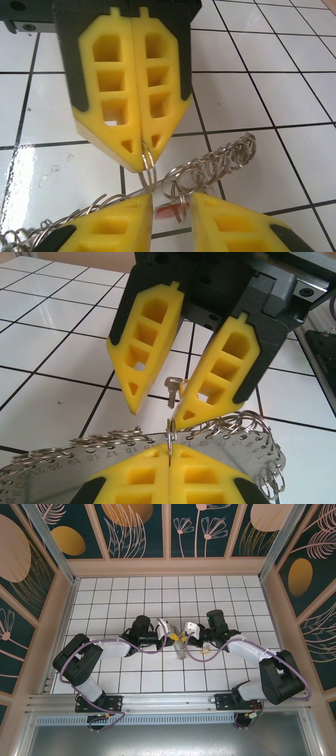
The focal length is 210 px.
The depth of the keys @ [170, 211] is 0.196 m.
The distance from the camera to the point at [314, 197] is 0.233 m.
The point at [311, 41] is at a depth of 0.400 m.
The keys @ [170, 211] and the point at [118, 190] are 0.054 m apart.
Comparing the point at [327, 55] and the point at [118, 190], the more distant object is the point at [327, 55].
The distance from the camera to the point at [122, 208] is 0.076 m.
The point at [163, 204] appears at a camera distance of 0.195 m.
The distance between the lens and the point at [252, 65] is 0.331 m.
